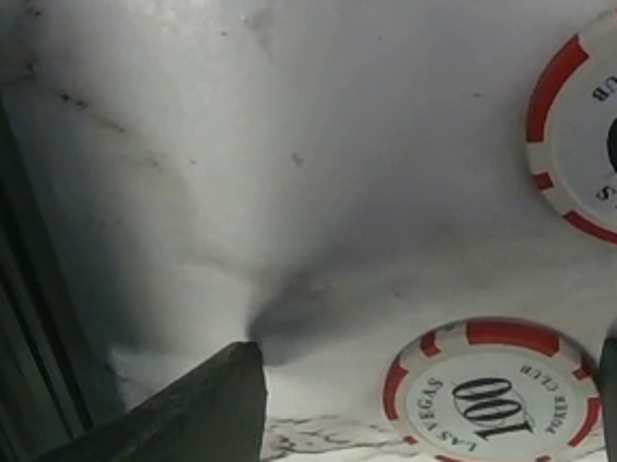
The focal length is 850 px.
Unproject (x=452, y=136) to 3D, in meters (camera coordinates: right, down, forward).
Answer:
(0.021, -0.013, 0.119)

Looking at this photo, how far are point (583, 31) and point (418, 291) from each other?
0.053 m

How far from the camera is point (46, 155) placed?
136 mm

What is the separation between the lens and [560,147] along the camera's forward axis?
0.377ft

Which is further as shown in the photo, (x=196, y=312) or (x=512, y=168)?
(x=196, y=312)

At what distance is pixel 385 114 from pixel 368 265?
2.9 cm

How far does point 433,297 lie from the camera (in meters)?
0.141

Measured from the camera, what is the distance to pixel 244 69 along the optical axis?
0.119 metres

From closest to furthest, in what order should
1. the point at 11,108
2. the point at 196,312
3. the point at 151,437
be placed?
the point at 151,437 < the point at 11,108 < the point at 196,312

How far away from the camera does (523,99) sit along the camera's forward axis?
11.4cm

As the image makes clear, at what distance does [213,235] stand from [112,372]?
0.044 m

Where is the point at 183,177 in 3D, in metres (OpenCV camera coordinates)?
(-0.018, -0.008, 0.134)

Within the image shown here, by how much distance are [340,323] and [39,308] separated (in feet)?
0.156

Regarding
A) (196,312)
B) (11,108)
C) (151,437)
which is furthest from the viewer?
(196,312)

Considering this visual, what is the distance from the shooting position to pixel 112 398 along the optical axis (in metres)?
0.173

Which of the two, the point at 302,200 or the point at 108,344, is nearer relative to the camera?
the point at 302,200

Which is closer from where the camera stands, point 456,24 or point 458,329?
point 456,24

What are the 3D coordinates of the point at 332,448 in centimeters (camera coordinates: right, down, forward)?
(0.5, 4.4, 17.4)

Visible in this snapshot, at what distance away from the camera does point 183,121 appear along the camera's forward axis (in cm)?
12.7

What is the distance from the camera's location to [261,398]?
149 millimetres

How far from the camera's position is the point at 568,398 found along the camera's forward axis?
0.497 ft

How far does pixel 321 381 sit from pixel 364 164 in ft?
0.169

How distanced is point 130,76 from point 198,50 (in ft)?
0.037
